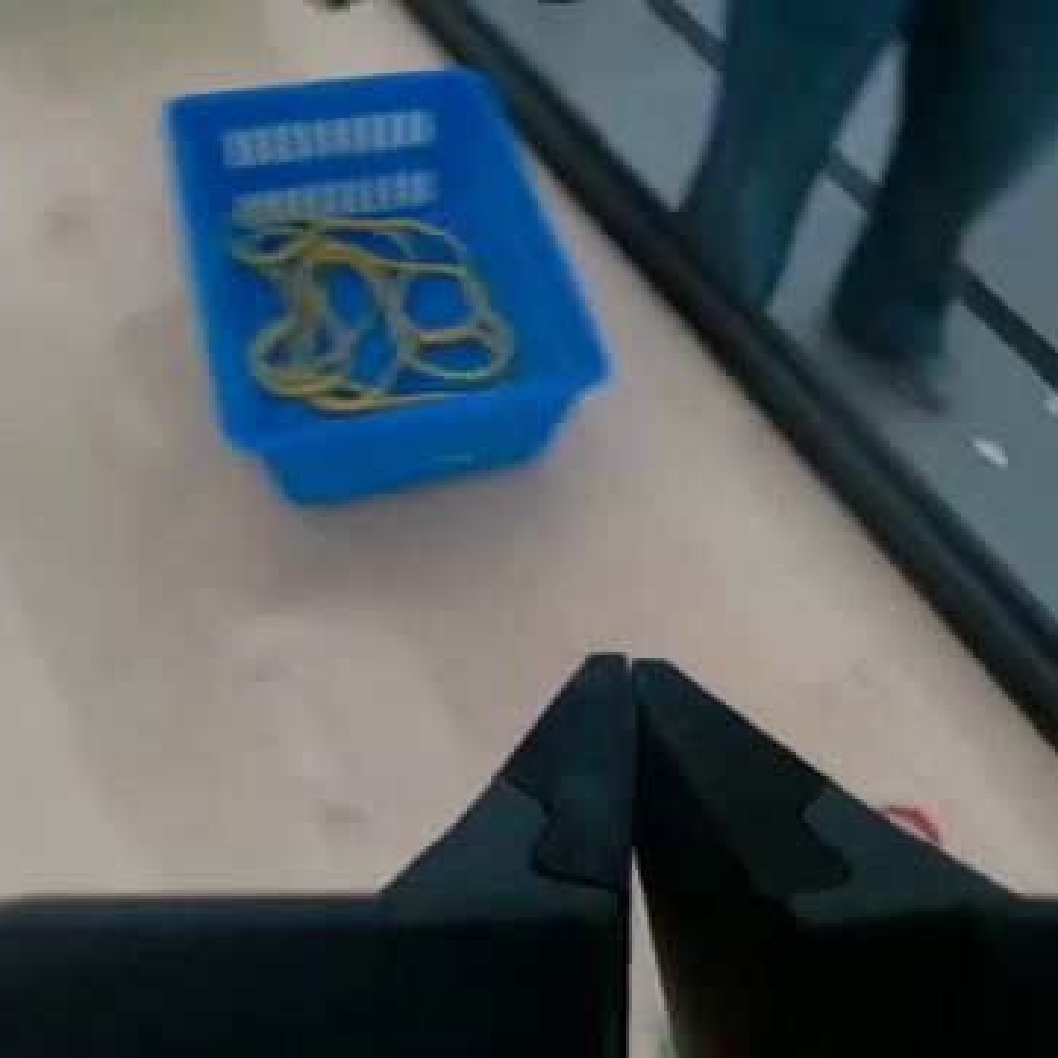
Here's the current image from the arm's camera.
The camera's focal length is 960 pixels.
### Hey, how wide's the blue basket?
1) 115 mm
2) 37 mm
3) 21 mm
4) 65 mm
1

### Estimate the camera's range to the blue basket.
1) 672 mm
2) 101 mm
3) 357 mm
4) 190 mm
3

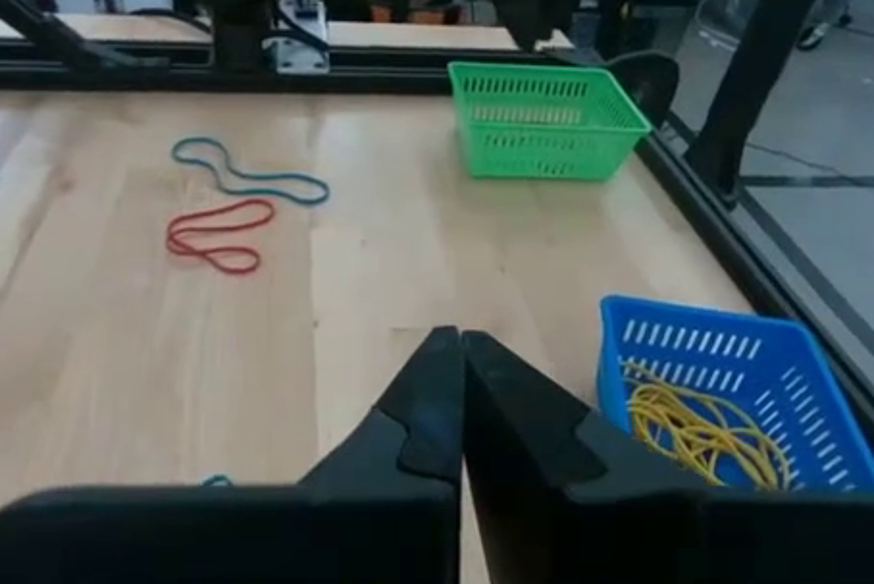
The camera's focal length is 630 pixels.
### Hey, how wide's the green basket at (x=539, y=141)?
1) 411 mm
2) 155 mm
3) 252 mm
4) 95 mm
2

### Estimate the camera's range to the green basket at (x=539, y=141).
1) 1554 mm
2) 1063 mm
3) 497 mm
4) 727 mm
3

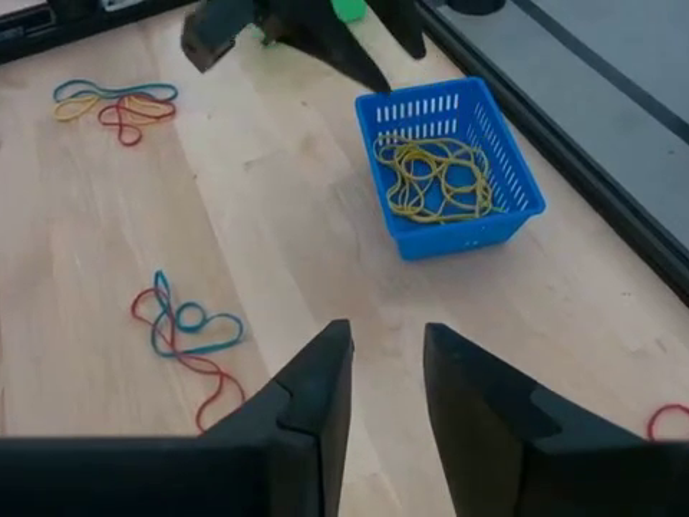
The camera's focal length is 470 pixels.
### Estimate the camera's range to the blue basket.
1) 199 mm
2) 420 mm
2

